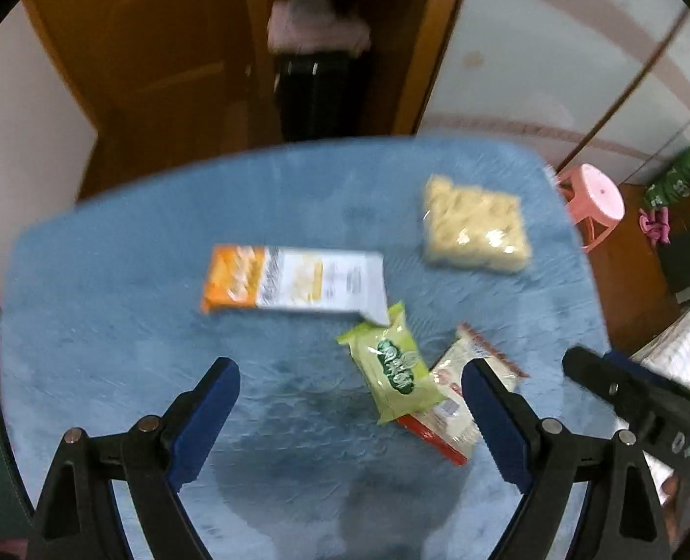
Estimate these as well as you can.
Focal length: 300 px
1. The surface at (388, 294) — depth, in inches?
8.4 inches
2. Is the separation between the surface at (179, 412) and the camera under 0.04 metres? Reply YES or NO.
NO
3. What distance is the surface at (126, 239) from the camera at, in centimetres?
21.2 centimetres
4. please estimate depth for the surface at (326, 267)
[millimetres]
195 millimetres
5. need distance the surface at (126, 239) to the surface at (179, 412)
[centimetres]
21.2 centimetres
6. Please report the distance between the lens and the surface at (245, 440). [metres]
0.176 metres
